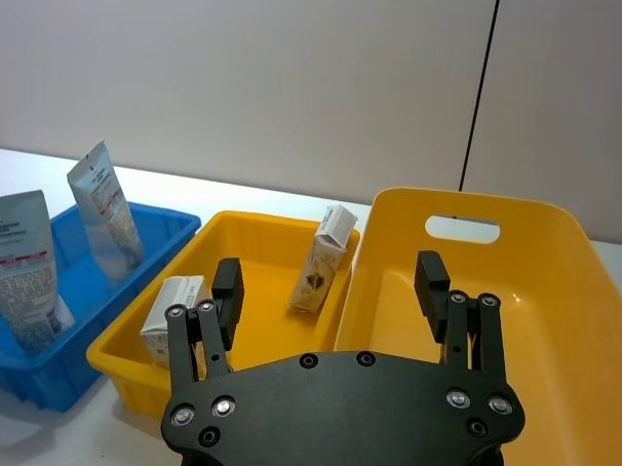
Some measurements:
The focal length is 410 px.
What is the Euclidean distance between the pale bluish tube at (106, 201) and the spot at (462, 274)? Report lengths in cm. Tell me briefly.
Just about 40.5 centimetres.
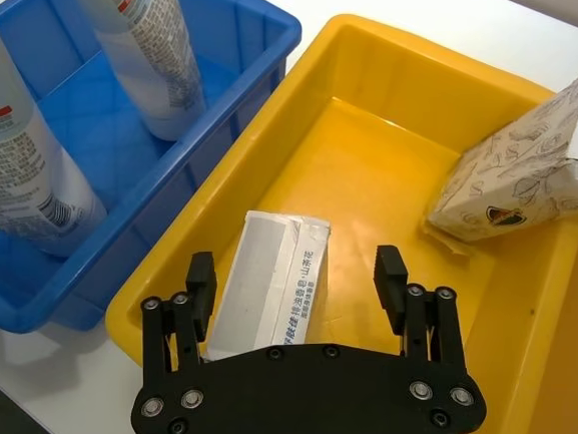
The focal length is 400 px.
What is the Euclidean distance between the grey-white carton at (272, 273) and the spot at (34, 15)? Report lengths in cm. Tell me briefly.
Just about 27.0 centimetres.
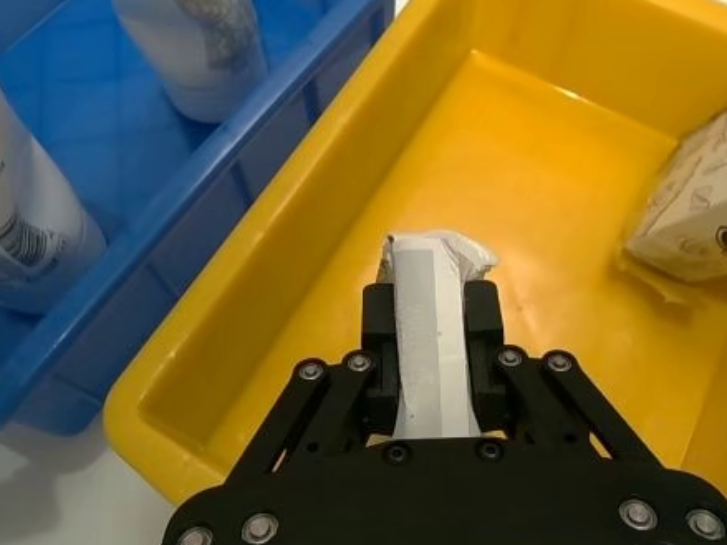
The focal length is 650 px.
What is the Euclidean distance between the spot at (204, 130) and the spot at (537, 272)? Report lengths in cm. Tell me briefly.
Just about 16.5 centimetres.
